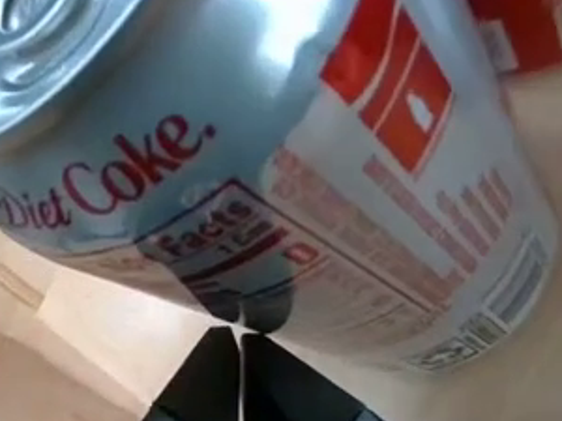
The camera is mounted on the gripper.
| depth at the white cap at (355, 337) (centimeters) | White cap not visible |
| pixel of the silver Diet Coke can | (220, 137) |
